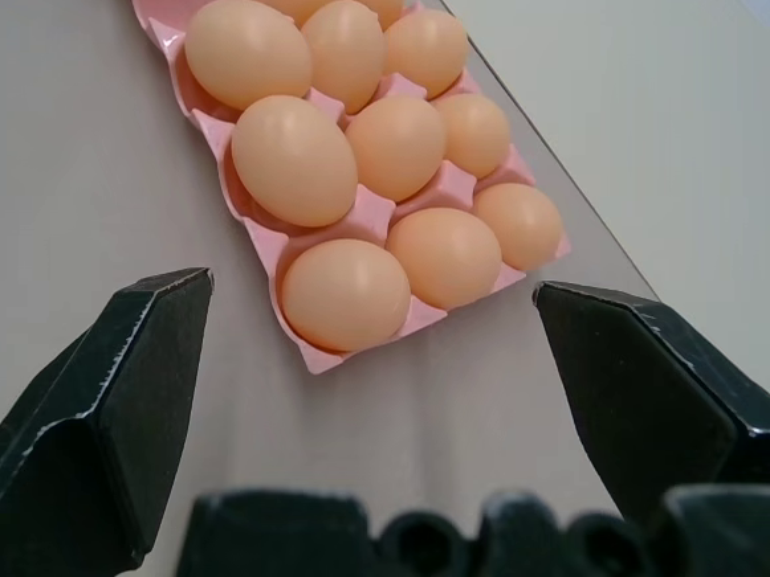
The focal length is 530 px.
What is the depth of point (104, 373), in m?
0.060
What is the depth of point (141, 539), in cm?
6.5
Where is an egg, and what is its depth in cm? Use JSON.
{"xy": [343, 289], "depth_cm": 16.9}
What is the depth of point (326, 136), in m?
0.180
